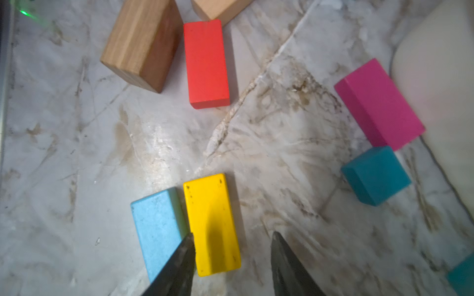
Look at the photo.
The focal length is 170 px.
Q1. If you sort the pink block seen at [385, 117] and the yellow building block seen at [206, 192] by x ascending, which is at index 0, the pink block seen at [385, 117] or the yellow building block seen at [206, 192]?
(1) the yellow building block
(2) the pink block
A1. 1

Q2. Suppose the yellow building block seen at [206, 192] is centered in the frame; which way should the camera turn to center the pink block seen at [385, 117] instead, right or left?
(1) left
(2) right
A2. 2

